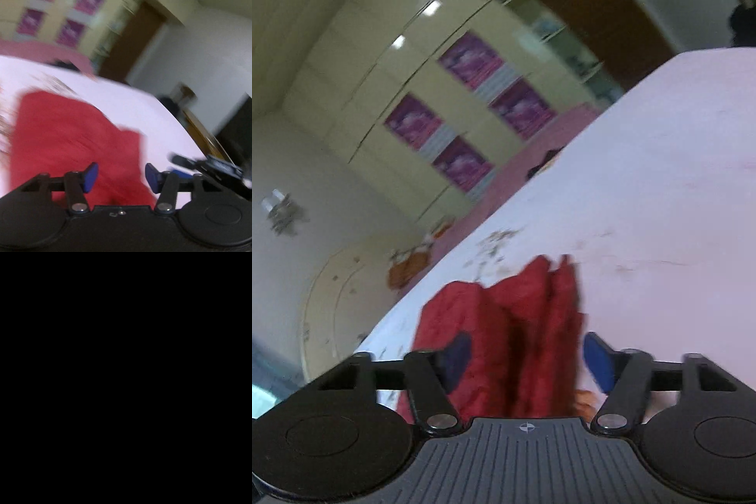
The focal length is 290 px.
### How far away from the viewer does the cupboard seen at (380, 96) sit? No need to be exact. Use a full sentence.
The cupboard seen at (380, 96) appears at a camera distance of 2.1 m.

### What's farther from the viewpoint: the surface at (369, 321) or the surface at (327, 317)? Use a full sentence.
From the camera's viewpoint, the farther of the surface at (369, 321) and the surface at (327, 317) is the surface at (369, 321).

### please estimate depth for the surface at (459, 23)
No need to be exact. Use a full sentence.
The surface at (459, 23) lies at roughly 1.8 m from the camera.

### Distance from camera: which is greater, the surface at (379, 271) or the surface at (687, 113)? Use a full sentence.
Comparing the surface at (687, 113) and the surface at (379, 271), the more distant object is the surface at (379, 271).

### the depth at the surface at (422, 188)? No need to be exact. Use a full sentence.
The distance between the lens and the surface at (422, 188) is 2.6 m.

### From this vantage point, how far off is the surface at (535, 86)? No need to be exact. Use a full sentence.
In camera coordinates, the surface at (535, 86) has a depth of 2.1 m.

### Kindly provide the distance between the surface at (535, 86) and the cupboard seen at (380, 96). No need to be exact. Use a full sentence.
The surface at (535, 86) and the cupboard seen at (380, 96) sit about 1.3 m from each other.

